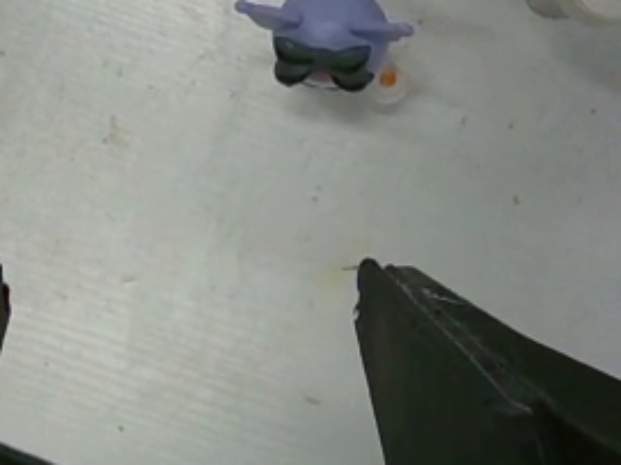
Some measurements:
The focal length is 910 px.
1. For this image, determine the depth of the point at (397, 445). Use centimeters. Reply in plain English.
Seen from the camera, the point at (397, 445) lies at a depth of 13.2 centimeters.
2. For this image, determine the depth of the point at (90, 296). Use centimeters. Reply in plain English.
Seen from the camera, the point at (90, 296) lies at a depth of 33.8 centimeters.
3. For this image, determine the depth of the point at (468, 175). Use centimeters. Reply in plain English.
Seen from the camera, the point at (468, 175) lies at a depth of 33.1 centimeters.
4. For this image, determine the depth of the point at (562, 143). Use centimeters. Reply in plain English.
Seen from the camera, the point at (562, 143) lies at a depth of 32.9 centimeters.
